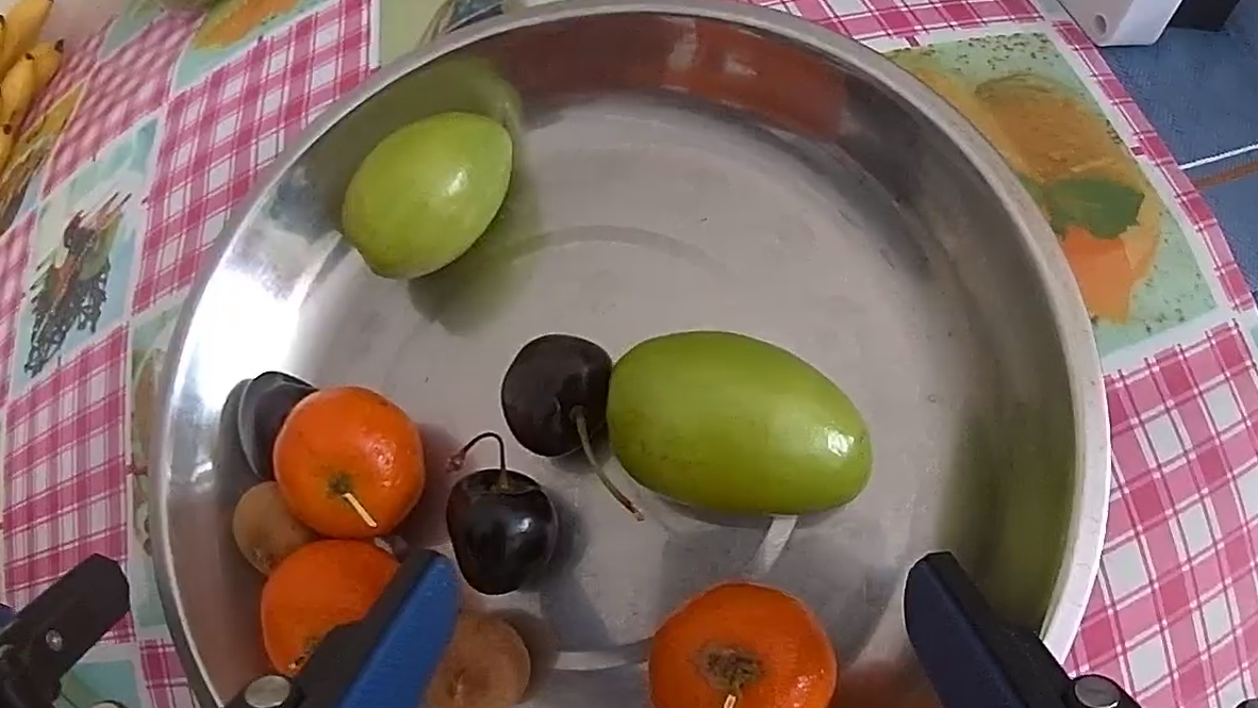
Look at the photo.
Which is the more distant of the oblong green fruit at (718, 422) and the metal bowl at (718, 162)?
metal bowl
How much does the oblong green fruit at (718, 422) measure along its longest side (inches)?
2.0
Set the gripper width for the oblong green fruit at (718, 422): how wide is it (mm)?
34
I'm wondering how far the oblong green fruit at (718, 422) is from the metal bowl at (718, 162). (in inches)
3.4
